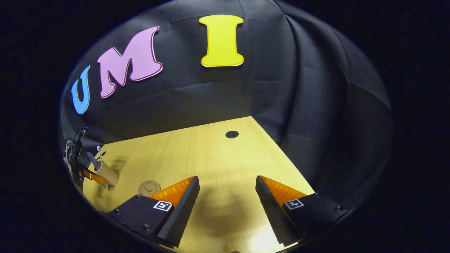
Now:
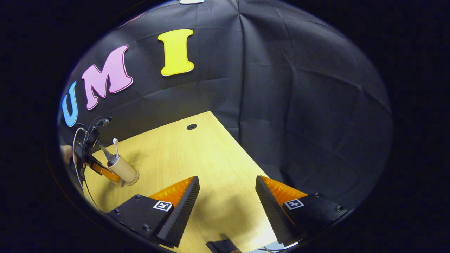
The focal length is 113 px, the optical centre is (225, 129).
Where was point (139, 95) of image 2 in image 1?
[169, 86]
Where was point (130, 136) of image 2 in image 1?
[154, 132]
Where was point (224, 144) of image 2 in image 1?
[278, 165]
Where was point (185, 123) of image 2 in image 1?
[222, 127]
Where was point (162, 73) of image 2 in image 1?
[202, 63]
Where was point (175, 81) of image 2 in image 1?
[218, 76]
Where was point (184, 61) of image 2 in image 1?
[232, 52]
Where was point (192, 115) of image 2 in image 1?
[232, 118]
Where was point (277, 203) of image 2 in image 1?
on the gripper
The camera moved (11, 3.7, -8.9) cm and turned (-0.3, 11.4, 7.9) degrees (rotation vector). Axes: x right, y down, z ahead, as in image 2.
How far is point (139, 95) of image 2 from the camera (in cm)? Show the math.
Match in image 1: (169, 86)
Lens distortion: too large to triangulate
Estimated depth ~ 42.9 cm
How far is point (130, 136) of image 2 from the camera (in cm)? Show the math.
Match in image 1: (154, 132)
Lens distortion: too large to triangulate
Estimated depth ~ 52.6 cm
